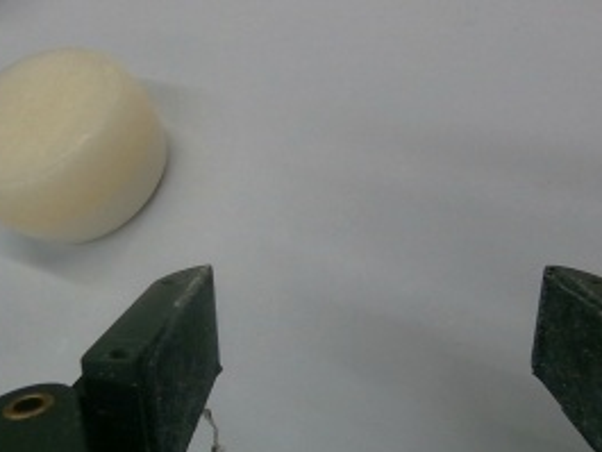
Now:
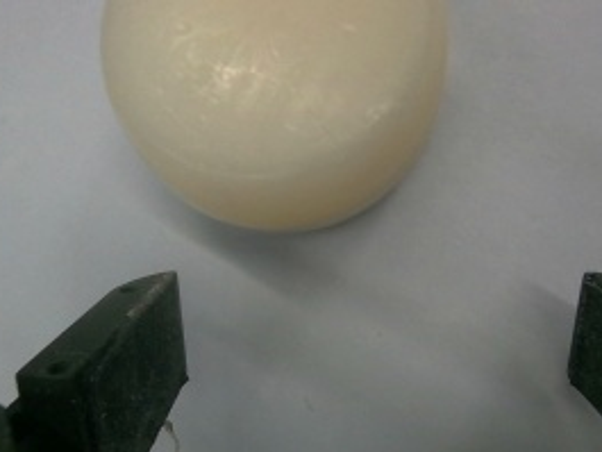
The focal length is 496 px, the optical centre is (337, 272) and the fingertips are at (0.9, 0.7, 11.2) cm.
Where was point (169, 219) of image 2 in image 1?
[10, 255]
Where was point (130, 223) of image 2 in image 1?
out of view
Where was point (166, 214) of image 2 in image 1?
[4, 250]
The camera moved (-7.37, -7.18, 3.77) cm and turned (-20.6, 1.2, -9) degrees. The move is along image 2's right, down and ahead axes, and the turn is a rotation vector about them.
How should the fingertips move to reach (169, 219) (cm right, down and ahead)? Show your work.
Same point in image 1: (10, 255)
Lens distortion: small
Without the rotation = (10, 255) rotated by (20.6, -1.2, 9) degrees = (-18, 4)
Disparity in y = 4 - 219 = -215 px
Pixels from centre = 4 - 272 = -268 px
Depth = (focal length * move down - pixels from centre * move ahead) / disparity = (496 * (-7.18) - (-268) * 3.77) / (-215) = (-3561.28 - (-1010.36)) / (-215) = -2550.92 / (-215) = 11.9 cm
Right of the camera = (x - centre x) * depth / focal length = (169 - 337) * 11.9 / 496 = -4.0 cm
Down from the camera = (y - centre y) * depth / focal length = (219 - 272) * 11.9 / 496 = -1.3 cm
From the fingertips = (right, down, depth) - fingertips = (-4.0, -1.3, 11.9) - (0.9, 0.7, 11.2) = (-4.9, -2.0, 0.7) cm
Between the fingers? maybe
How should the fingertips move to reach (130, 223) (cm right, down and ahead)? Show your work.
Same point in image 1: out of view, so can't triangulate
Depth by eye ≈ 11.9 cm
Right of the camera = (x - centre x) * depth / focal length = (130 - 337) * 11.9 / 496 = -5.0 cm
Down from the camera = (y - centre y) * depth / focal length = (223 - 272) * 11.9 / 496 = -1.2 cm
From the fingertips = (right, down, depth) - fingertips = (-5.0, -1.2, 11.9) - (0.9, 0.7, 11.2) = (-5.9, -1.9, 0.7) cm
Between the fingers? no
